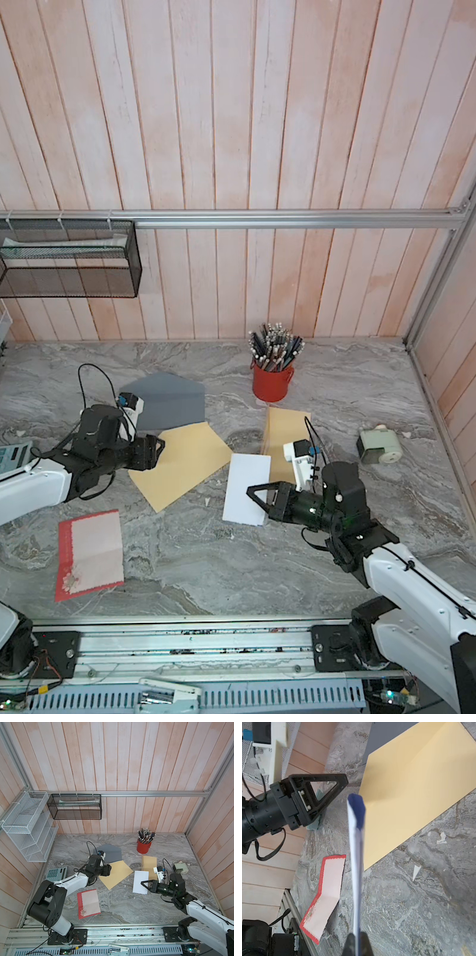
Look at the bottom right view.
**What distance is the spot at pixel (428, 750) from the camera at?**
approximately 26.6 cm

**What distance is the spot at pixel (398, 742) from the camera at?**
approximately 27.0 cm

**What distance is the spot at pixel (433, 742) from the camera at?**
approximately 26.1 cm

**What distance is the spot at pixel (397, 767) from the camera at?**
approximately 29.8 cm

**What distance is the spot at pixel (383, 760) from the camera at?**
approximately 29.2 cm

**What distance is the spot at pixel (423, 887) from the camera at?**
approximately 21.9 cm

